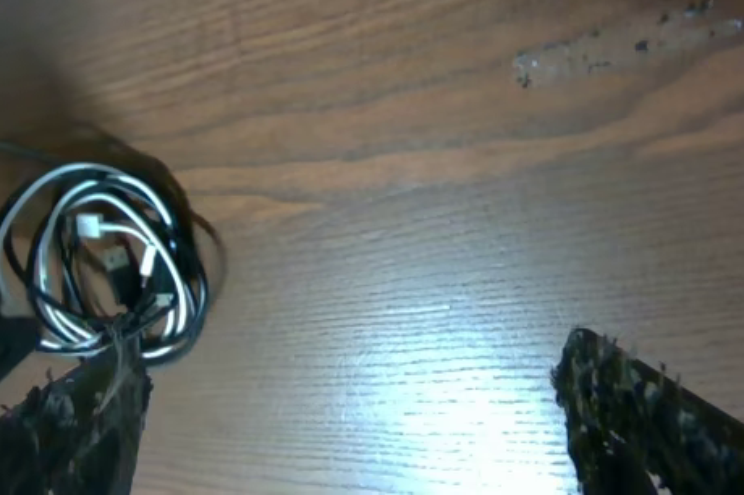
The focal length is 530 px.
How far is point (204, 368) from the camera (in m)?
0.304
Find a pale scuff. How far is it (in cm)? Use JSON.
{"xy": [621, 42], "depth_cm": 20.8}
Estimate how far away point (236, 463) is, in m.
0.306
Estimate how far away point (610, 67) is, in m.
0.211
